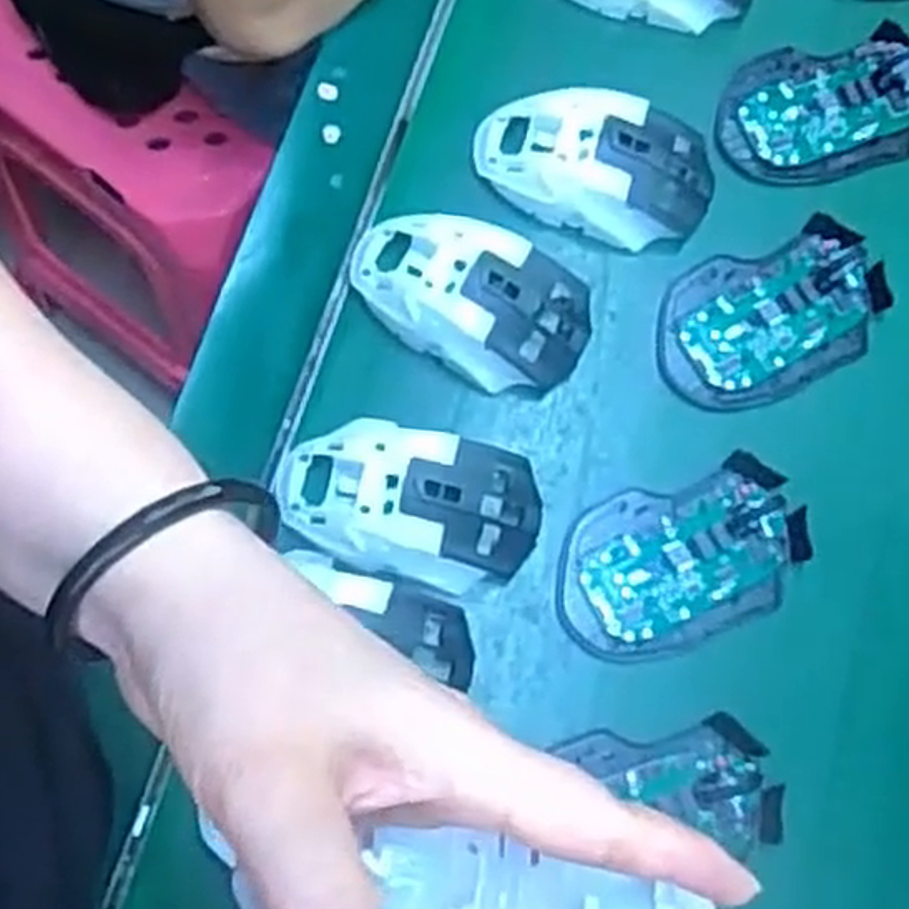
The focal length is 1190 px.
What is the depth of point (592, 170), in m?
0.565
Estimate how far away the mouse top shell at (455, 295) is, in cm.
56.1
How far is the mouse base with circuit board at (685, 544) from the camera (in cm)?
53.9
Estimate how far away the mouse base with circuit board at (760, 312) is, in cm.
57.5
